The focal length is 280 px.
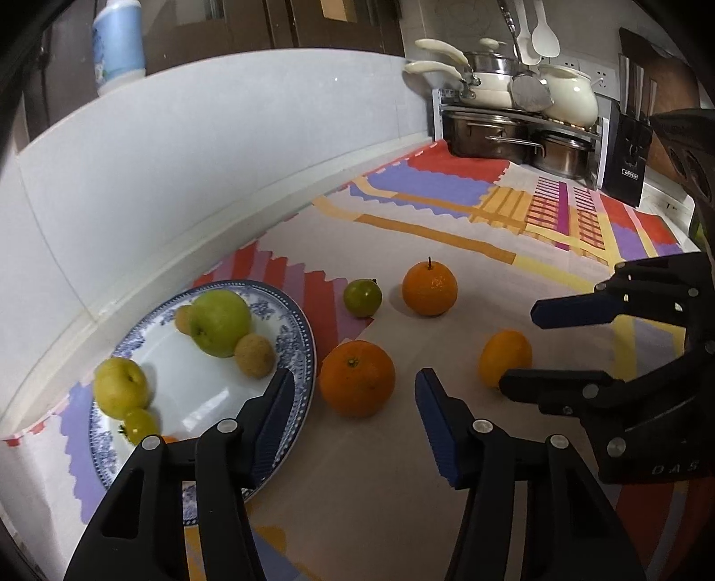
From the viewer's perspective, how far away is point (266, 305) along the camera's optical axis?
210 millimetres

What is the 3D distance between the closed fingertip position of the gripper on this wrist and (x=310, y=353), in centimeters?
4.5

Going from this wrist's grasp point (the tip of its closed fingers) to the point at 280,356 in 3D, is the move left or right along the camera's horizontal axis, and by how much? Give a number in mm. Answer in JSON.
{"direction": "left", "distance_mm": 48}

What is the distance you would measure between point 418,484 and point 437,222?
0.271 meters

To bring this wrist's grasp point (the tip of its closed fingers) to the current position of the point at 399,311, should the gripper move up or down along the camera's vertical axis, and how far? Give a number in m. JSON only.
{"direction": "up", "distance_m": 0.029}

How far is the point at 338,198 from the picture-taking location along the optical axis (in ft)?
1.210

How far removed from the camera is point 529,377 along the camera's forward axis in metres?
0.096

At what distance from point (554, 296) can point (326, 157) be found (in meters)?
0.343

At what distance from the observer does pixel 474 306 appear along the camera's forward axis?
19.4 cm

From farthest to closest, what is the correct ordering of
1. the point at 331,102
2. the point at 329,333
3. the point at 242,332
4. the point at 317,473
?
the point at 331,102 → the point at 329,333 → the point at 242,332 → the point at 317,473

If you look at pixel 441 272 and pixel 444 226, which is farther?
pixel 444 226

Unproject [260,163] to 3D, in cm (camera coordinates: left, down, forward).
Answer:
(11.2, -16.9, 28.6)

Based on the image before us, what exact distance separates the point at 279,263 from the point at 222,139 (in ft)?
0.517

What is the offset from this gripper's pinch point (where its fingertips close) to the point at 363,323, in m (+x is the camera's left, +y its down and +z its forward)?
(-0.007, -0.020, 0.067)

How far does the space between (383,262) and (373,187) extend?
20.4cm

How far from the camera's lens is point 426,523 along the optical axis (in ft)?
0.312

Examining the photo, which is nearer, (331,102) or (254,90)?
(254,90)

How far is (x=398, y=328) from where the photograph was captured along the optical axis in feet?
0.621

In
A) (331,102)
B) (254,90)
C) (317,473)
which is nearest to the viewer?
(317,473)

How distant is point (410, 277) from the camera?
183mm

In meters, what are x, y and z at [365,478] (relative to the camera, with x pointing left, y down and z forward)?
(-0.006, 0.087, 0.117)

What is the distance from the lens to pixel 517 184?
0.385 m

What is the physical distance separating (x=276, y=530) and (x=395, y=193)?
1.331 ft

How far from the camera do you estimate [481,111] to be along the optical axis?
0.424 metres

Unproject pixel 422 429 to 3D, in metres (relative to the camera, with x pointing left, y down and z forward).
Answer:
(-0.037, 0.067, 0.133)

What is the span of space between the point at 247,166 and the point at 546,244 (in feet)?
1.151

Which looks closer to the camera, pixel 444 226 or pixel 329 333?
pixel 329 333
